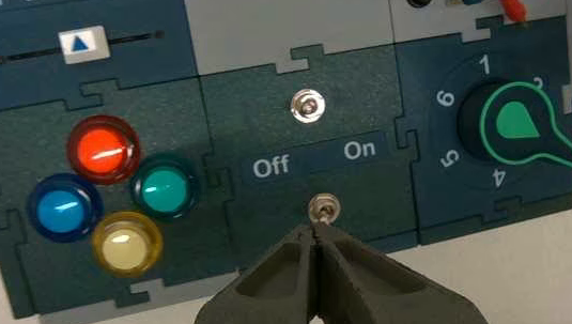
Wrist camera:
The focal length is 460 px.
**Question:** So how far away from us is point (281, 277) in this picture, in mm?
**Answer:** 88 millimetres

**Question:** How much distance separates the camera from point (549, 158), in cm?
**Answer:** 23.4 centimetres

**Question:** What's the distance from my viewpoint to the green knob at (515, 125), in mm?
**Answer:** 227 millimetres

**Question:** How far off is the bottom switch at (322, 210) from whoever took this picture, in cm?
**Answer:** 23.8 centimetres

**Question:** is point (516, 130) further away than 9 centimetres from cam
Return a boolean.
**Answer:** true

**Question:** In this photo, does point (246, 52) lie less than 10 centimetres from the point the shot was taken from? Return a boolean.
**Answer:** false

